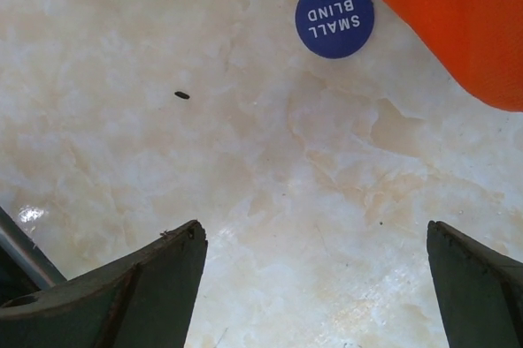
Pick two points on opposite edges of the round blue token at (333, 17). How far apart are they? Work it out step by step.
Actual span: about 4.8 cm
Edge pixels: (295, 17), (374, 17)
Apparent span = 374 - 295 = 79 px
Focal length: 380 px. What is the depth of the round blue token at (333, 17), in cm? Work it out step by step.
Distance from the camera = focal length * actual span / apparent span = 380 * 4.8 / 79 = 23.1 cm
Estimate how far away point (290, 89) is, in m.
0.241
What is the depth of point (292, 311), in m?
0.262
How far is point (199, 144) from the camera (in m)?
0.249
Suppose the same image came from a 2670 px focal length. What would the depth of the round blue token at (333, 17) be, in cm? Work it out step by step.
Distance from the camera = focal length * actual span / apparent span = 2670 * 4.8 / 79 = 162.2 cm
